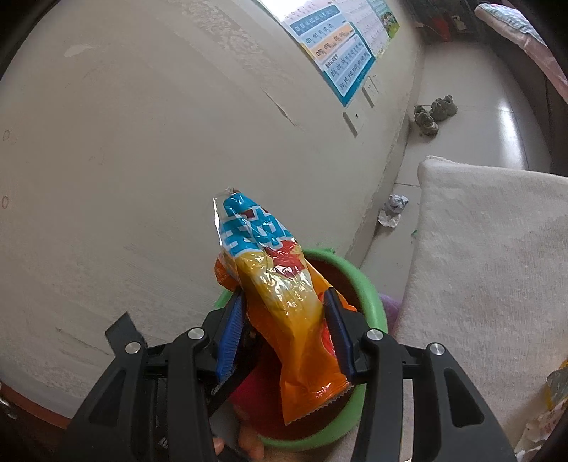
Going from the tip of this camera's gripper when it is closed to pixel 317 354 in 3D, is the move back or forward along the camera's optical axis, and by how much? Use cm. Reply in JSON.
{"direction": "back", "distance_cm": 2.5}

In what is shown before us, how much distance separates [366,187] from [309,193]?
0.26 meters

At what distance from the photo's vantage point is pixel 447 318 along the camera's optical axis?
0.475ft

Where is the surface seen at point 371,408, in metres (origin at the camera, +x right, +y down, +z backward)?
(0.024, 0.046, -0.042)

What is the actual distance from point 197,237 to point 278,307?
11.47 inches

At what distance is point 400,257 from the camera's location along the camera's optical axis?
629 mm

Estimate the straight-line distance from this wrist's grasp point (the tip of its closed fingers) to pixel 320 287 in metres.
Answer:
0.02

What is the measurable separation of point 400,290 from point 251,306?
1.988 ft

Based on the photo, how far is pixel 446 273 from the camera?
163 millimetres

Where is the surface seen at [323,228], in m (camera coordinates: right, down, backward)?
(0.101, -0.031, -0.552)

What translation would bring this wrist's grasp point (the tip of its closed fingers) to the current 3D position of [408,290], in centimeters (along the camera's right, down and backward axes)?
(12.0, 1.2, -5.3)

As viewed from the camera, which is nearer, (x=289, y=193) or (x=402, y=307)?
(x=402, y=307)

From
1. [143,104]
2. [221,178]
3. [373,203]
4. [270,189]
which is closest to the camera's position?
[143,104]

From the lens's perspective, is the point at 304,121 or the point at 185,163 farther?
the point at 304,121

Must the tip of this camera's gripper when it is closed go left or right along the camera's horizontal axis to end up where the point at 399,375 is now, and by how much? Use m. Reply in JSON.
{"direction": "right", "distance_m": 0.036}

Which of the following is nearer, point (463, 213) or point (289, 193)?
point (463, 213)

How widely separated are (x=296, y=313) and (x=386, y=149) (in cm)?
79.4

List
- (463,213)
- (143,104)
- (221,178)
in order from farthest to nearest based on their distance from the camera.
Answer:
(221,178) > (143,104) > (463,213)

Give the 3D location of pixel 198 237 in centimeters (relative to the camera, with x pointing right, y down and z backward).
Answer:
(-14.5, -0.4, -35.5)

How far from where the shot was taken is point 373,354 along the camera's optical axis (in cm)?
6.7

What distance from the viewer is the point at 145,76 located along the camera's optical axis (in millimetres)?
218

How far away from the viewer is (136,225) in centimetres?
28.1

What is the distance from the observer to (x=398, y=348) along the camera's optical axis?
0.214 ft

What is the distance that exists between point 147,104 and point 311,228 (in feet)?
1.44

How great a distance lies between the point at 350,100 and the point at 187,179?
1.694ft

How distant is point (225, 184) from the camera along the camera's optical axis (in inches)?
14.35

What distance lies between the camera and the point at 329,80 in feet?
1.51
